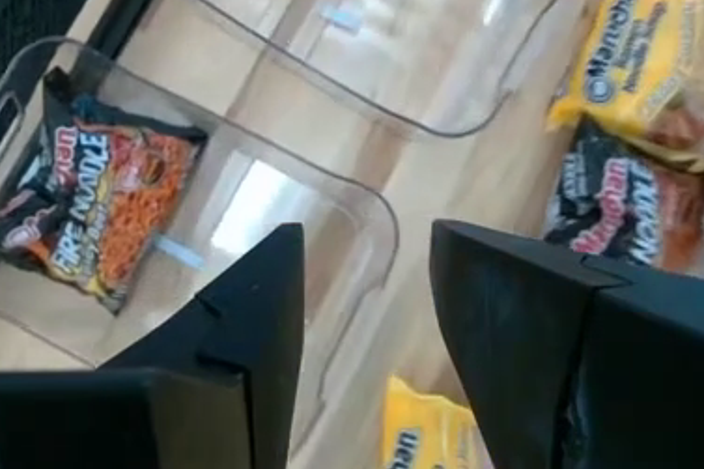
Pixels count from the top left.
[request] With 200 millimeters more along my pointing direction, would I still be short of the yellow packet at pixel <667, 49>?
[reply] Yes
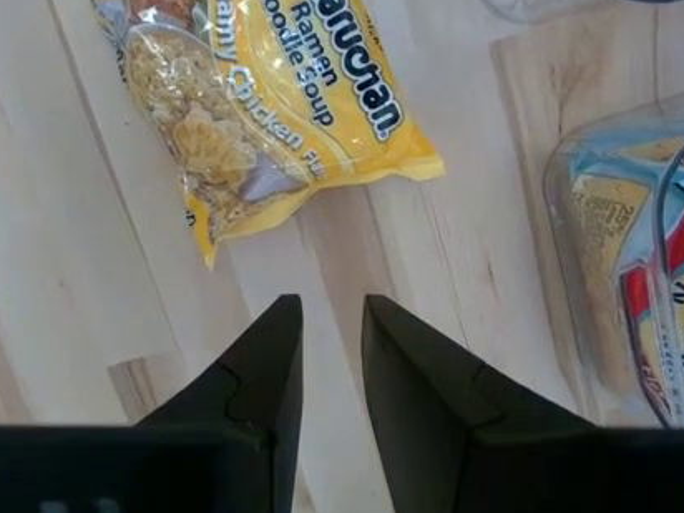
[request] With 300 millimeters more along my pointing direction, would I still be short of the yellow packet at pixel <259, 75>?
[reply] No
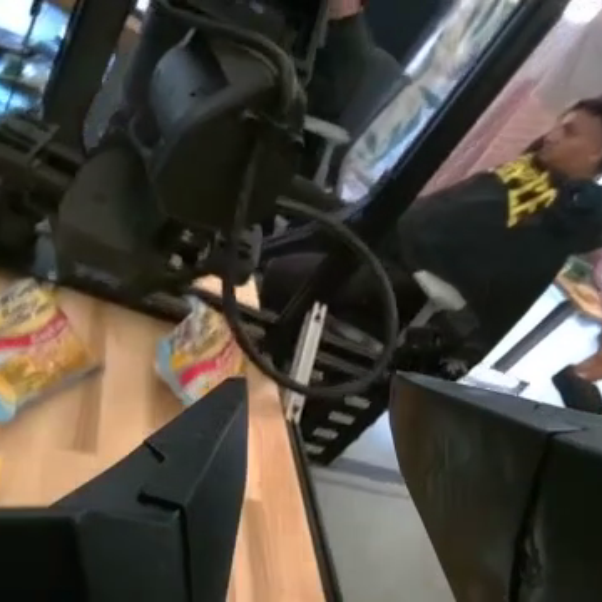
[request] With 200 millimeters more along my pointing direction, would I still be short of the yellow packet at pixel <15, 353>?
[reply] Yes
